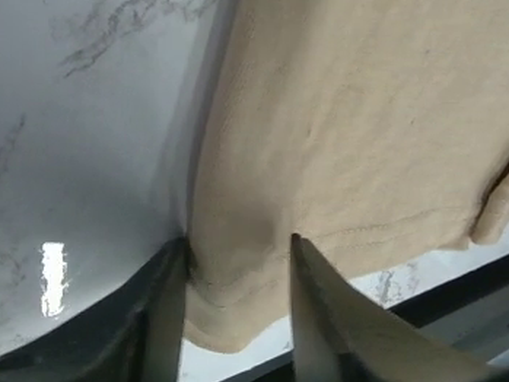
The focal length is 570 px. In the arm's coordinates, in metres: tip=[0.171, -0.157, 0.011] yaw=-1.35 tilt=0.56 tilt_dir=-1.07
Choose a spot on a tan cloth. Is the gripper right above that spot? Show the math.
Tan cloth: at (444, 54)
Going straight down, the gripper lands at: (233, 252)
Gap right in the picture ≈ 0.069 m
Gap up in the picture ≈ 0.036 m
Picture right, in the arm's axes = (cos(yaw), sin(yaw)) = (cos(-1.35), sin(-1.35)) = (0.219, -0.976)
Picture up, in the arm's axes = (-sin(yaw), cos(yaw)) = (0.976, 0.219)
Move = gap right × picture right + gap up × picture up = 0.069 × (0.219, -0.976) + 0.036 × (0.976, 0.219) = (0.050, -0.059) m
Goal = tip + move = (0.171, -0.157) + (0.050, -0.059) = (0.221, -0.216) m
Length of the move = √(0.050² + (-0.059)²) = 0.077 m
Lined up (within 0.02 m)? 0.077 ≥ 0.02, so no
